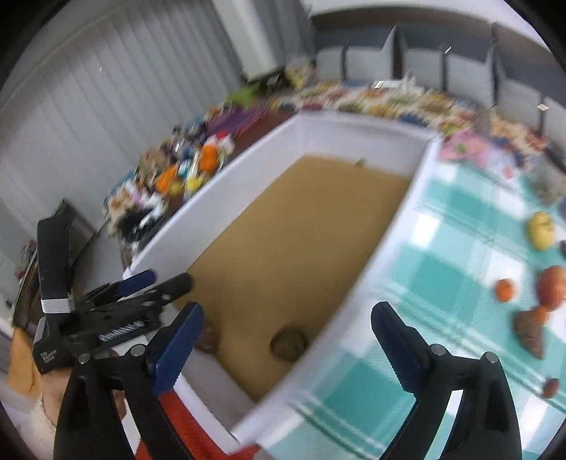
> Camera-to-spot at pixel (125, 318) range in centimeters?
11.1 cm
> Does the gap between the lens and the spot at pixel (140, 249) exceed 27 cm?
yep
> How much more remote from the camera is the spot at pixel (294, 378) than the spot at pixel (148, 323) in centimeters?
2.3 cm
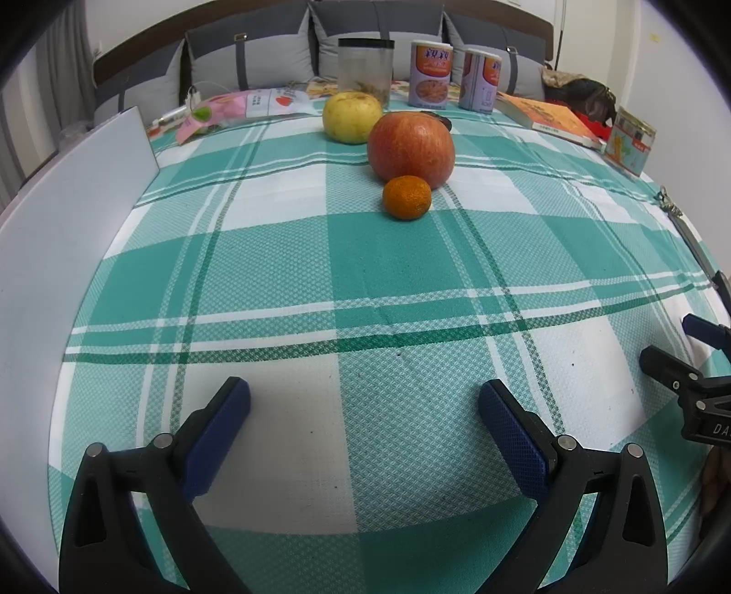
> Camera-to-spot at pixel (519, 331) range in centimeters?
12.8 cm
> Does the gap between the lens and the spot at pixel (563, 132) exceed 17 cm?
yep
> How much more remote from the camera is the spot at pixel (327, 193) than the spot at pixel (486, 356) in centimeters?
7.9 cm
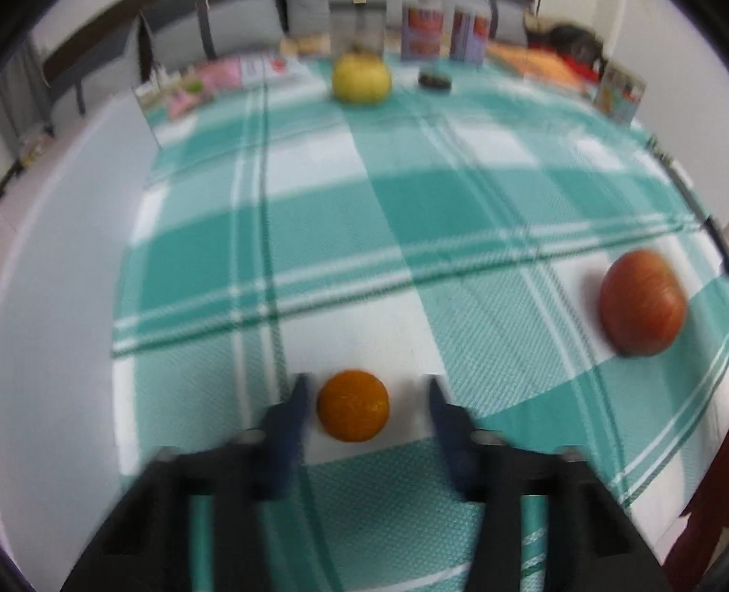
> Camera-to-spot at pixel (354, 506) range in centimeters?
10.8 cm
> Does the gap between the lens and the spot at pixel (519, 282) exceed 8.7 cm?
yep
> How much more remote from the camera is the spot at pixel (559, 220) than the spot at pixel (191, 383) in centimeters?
5.3 cm
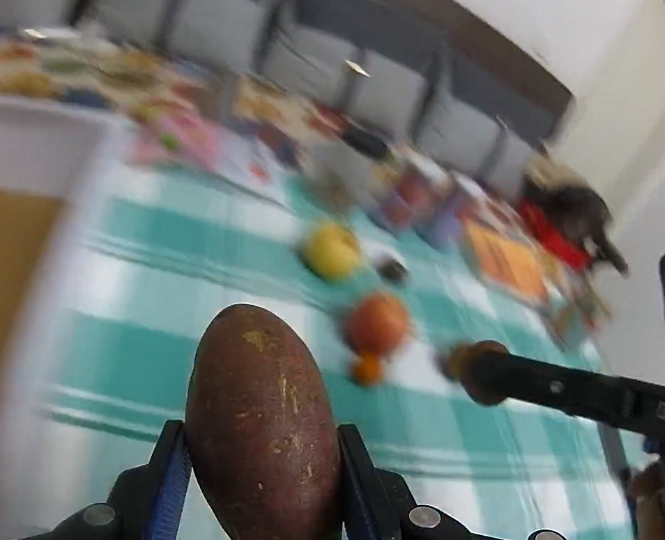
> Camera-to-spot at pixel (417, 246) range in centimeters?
69.3 cm
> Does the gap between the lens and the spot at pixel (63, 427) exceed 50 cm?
nope
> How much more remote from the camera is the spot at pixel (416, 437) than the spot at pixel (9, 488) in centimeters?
27.2 cm
